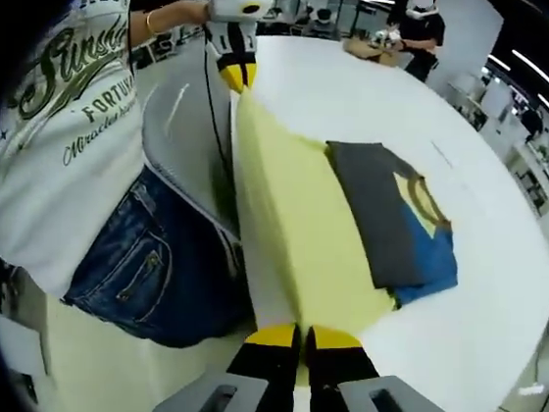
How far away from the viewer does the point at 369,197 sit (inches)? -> It's about 12.6in away.
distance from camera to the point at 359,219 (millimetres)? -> About 294mm from the camera.
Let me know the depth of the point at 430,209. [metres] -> Looks like 0.318m.
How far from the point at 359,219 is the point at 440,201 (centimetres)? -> It's about 23.0cm.
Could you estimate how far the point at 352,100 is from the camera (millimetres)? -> 558mm.
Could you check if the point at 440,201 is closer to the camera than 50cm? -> Yes
